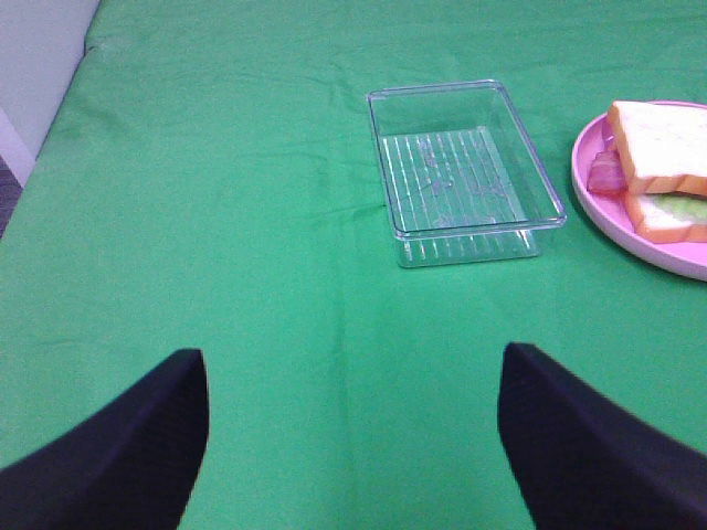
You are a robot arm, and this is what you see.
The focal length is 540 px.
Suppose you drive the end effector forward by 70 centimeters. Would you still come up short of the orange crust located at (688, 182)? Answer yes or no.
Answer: No
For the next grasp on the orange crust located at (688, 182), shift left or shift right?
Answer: Right
